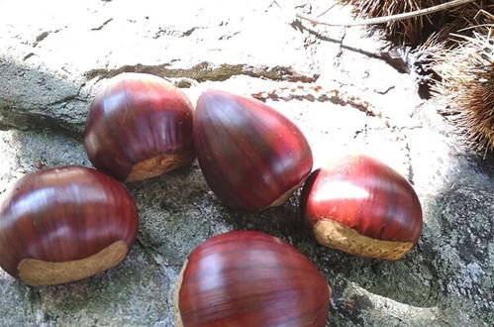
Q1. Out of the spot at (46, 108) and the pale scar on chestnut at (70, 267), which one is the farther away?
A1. The spot at (46, 108) is further.

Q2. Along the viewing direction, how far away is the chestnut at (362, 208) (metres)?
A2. I'd estimate 0.218 m.

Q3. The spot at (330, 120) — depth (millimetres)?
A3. It's 268 mm away.

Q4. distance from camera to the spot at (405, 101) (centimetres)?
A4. Somewhere near 28.1 cm.

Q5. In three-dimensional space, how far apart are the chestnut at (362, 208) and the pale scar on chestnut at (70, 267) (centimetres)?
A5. Roughly 6.9 cm.

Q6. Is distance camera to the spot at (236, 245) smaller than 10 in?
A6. Yes.

